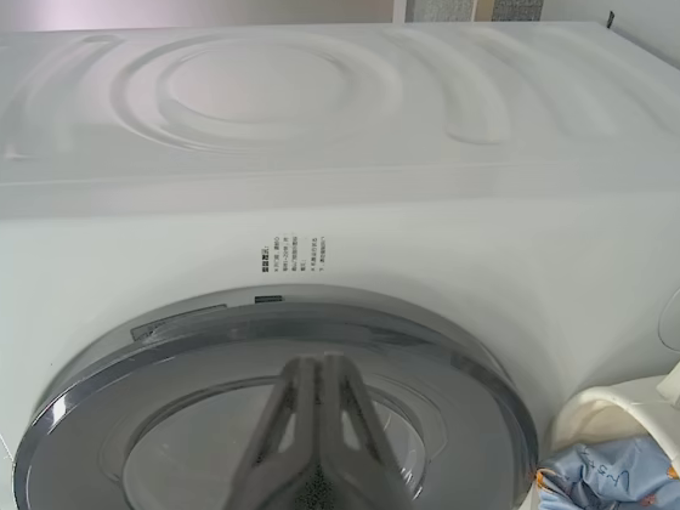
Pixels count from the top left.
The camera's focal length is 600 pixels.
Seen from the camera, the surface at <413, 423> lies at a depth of 21 inches.
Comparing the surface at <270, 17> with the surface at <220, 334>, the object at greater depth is the surface at <270, 17>.
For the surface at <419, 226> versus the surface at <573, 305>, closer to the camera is the surface at <419, 226>.
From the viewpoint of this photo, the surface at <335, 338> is 17 inches away.
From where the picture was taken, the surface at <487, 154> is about 20 inches away.
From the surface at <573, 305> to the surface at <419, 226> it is 7 inches.
